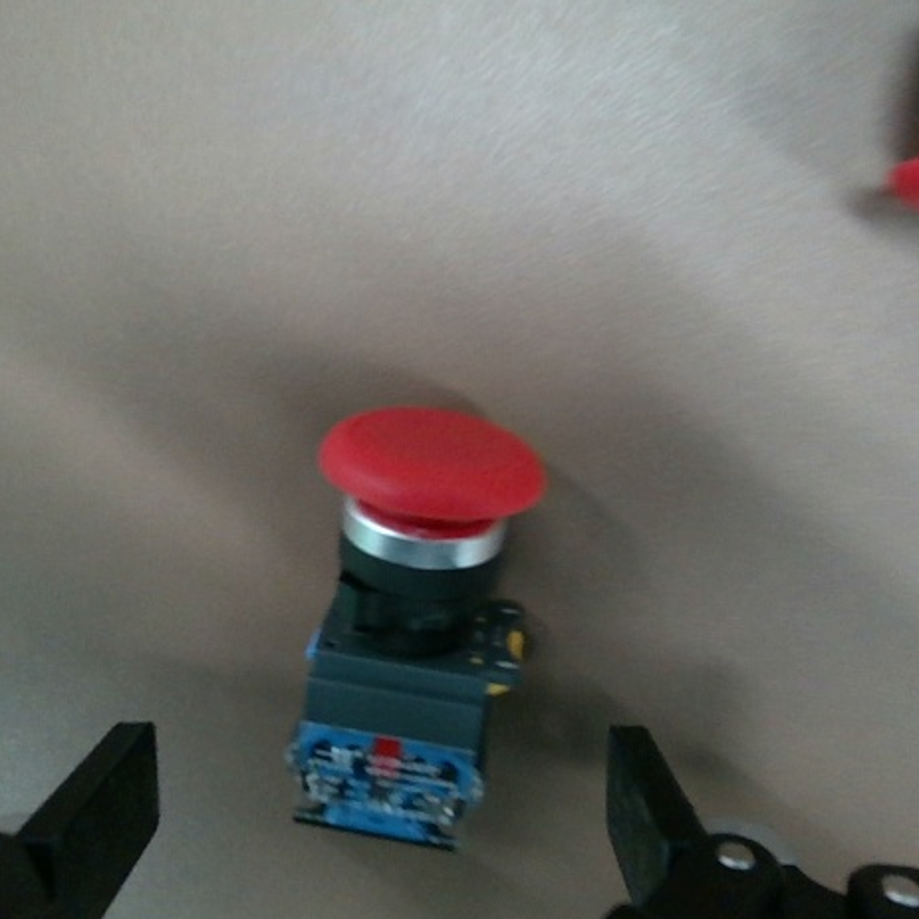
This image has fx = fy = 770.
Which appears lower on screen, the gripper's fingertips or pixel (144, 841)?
pixel (144, 841)
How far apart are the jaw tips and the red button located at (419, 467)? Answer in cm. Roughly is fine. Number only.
7
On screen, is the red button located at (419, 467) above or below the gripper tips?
above
